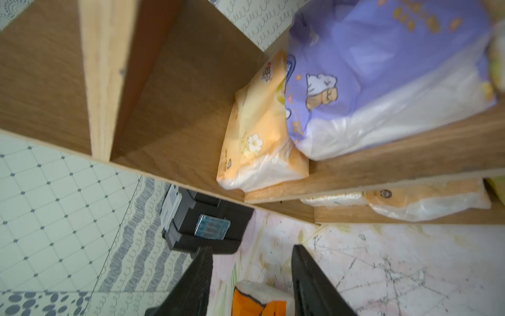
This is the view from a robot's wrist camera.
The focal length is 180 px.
- Robot, how far forward along the approach axis is the peach-yellow pack seen at <262, 160> from your fingertips in inches?
= 2.4
- In the gripper's frame, what's the up/down move from the current aim to the peach-yellow pack seen at <262, 160> in inches?
= up 0.8
- Sideways distance, fingertips to the peach-yellow pack seen at <262, 160> in inches?
= right 0.3
